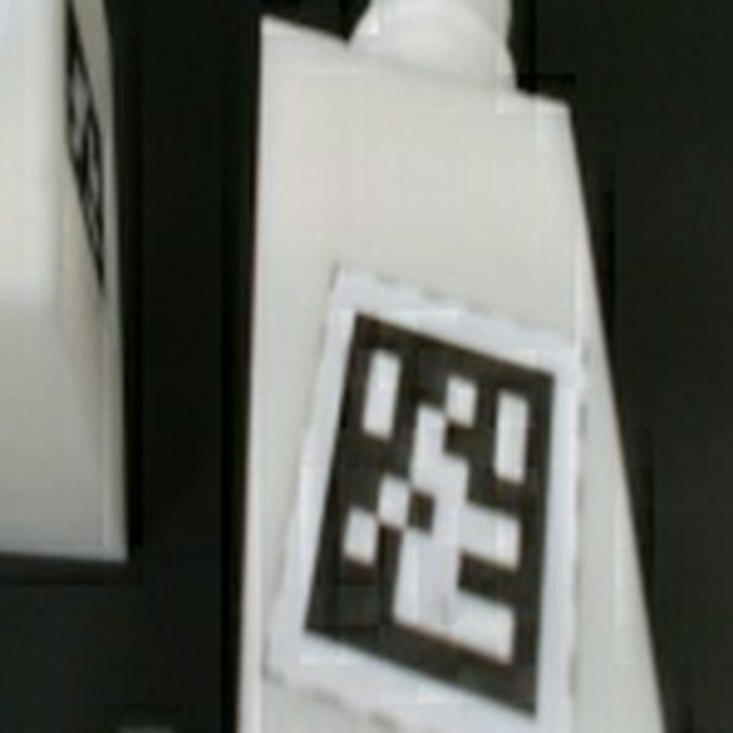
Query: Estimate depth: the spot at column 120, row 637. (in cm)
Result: The depth is 11.3 centimeters.
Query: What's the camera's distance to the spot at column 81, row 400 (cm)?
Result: It's about 9.8 centimeters away.
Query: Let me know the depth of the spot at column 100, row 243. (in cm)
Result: Depth: 11.9 centimeters.
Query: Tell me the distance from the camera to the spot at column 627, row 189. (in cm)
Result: Somewhere near 14.2 centimeters.
